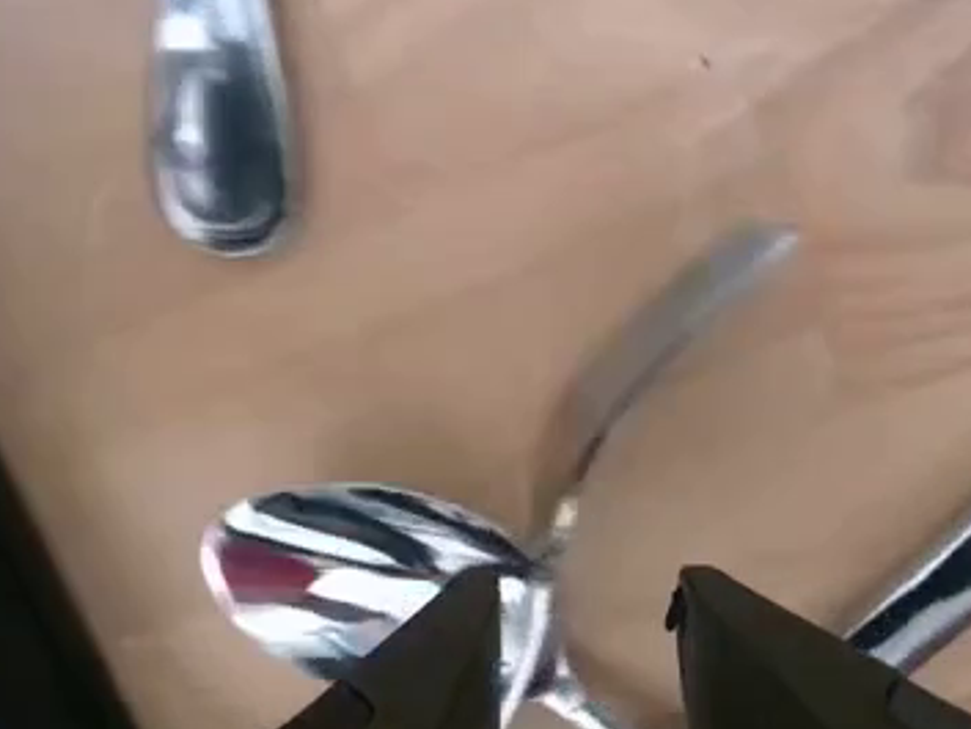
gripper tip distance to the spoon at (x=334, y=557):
0.038m
